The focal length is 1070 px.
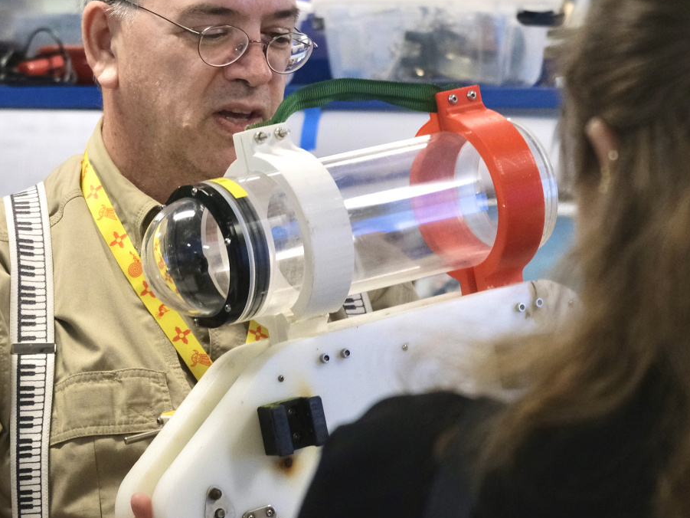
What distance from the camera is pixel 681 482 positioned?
67cm

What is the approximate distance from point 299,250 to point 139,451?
1.27ft

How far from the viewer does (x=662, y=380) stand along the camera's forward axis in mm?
699

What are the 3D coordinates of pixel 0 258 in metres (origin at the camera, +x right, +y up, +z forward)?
(-0.42, 0.00, 1.28)

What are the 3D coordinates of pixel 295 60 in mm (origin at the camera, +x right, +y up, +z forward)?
(-75, 299, 1601)

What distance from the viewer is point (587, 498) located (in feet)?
2.23

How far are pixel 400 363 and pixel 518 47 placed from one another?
4.12 feet

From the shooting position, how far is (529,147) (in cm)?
112

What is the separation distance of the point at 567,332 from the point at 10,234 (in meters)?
0.78

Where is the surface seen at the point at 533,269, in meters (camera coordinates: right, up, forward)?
(0.35, -0.02, 2.06)

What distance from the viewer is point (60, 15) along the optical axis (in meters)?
2.46

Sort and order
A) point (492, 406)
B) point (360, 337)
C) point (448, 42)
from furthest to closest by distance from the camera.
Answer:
1. point (448, 42)
2. point (360, 337)
3. point (492, 406)

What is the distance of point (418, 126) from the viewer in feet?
7.76

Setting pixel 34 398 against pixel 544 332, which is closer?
pixel 544 332

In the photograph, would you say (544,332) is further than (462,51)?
No

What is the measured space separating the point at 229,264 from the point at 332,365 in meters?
0.15

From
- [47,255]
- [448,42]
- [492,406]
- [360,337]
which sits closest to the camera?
[492,406]

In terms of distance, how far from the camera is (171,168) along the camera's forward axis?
4.73 feet

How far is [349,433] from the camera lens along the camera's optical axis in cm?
74

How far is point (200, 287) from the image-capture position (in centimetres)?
100

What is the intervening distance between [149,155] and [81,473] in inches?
17.8

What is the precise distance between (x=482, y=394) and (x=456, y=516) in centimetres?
10

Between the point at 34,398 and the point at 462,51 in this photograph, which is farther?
the point at 462,51
